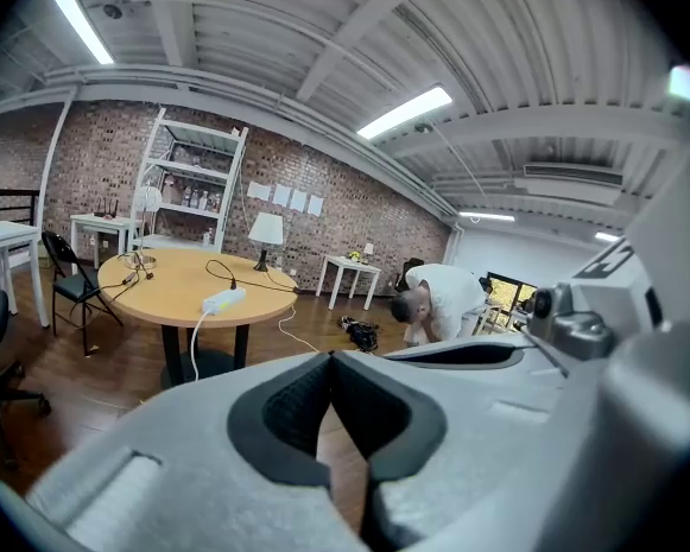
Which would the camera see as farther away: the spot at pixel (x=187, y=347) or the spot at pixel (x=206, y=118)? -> The spot at pixel (x=206, y=118) is farther.
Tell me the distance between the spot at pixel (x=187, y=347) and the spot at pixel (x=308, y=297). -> Estimated: 2.00 m.
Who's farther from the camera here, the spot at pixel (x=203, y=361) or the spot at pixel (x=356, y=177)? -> The spot at pixel (x=356, y=177) is further away.
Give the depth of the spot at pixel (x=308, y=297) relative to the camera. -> Its depth is about 2.96 m.
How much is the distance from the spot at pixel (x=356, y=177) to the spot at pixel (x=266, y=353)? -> Best guess: 3.05 m.
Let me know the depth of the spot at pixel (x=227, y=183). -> It's roughly 1.46 m from the lens.
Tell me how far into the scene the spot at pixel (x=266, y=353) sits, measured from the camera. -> The depth is 1.40 m.
